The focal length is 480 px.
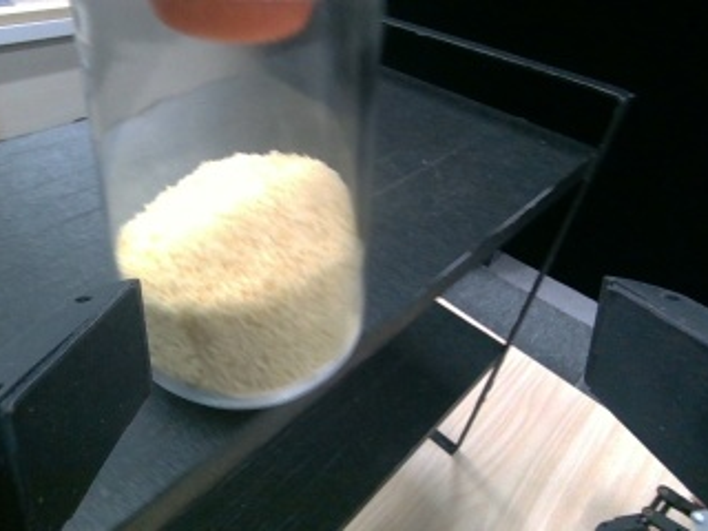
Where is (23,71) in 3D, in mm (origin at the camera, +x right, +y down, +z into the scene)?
(-942, -552, 1296)

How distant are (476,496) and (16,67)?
155.6 centimetres

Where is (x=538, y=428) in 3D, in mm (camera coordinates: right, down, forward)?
(176, 156, 472)

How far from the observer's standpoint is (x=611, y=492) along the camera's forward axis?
1.412ft

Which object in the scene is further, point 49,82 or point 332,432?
point 49,82

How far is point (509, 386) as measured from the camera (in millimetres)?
508

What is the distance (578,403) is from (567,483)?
9.5cm

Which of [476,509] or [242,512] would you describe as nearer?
[242,512]

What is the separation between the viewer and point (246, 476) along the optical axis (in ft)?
0.912

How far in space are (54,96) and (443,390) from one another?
5.104 ft

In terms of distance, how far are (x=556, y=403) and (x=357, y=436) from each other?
281mm

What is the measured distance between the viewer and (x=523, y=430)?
0.467m

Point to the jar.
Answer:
[240,266]

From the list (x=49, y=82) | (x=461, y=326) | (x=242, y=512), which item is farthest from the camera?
(x=49, y=82)

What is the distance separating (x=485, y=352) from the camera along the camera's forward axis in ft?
1.222

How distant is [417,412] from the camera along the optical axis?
323mm

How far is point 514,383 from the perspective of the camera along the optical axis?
1.674ft

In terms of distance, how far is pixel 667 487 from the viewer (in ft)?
1.388
